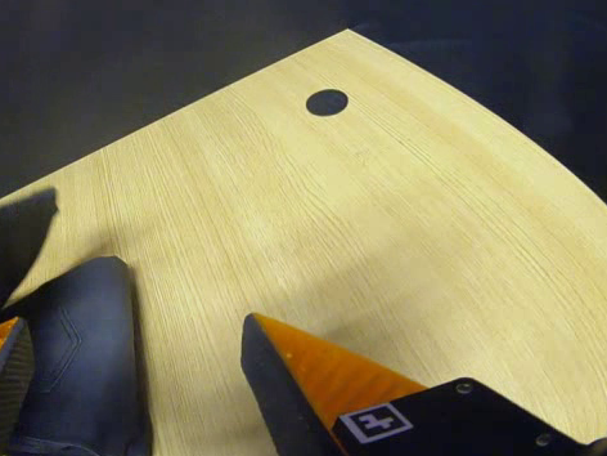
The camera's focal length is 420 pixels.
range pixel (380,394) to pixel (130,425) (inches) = 9.4
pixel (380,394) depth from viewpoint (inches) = 4.4
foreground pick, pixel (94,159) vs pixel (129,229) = pixel (129,229)
